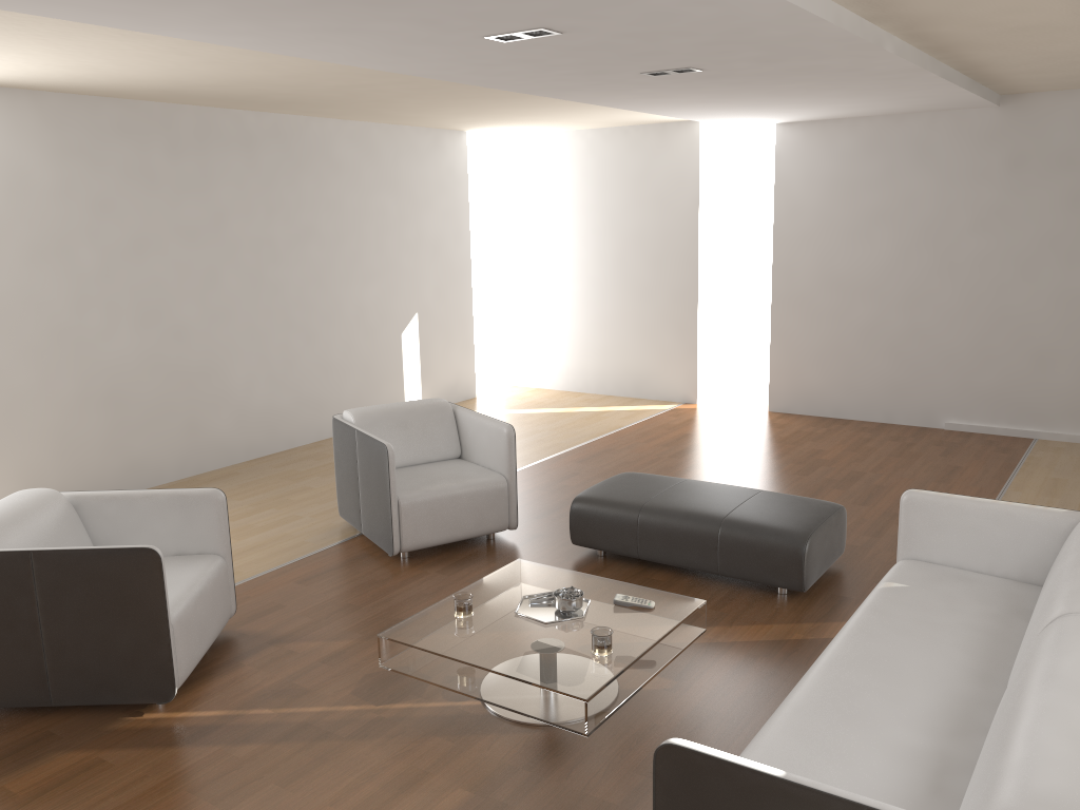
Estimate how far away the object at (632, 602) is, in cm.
363.0
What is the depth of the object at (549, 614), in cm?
362.0
